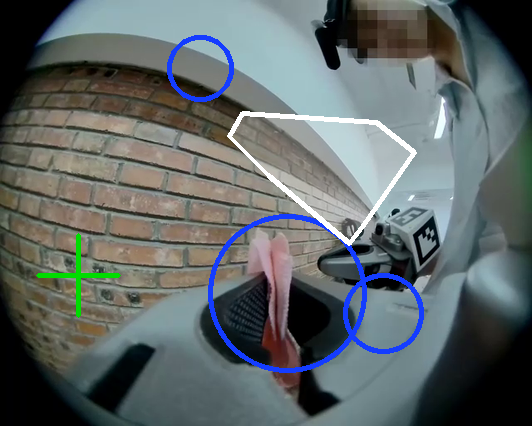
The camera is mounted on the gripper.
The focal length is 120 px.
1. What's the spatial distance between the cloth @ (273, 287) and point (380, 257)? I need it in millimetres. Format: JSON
{"value_mm": 163}
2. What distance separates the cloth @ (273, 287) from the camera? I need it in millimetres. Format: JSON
{"value_mm": 95}
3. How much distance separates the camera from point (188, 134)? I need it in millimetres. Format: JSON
{"value_mm": 278}
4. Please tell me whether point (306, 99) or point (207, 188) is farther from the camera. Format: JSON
{"value": "point (306, 99)"}
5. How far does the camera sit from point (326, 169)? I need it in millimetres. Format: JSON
{"value_mm": 760}
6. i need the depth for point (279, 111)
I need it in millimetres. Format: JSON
{"value_mm": 348}
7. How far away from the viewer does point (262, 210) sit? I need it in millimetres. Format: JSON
{"value_mm": 431}
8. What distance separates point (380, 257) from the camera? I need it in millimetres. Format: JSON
{"value_mm": 139}
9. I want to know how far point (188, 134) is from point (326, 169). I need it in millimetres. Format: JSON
{"value_mm": 776}
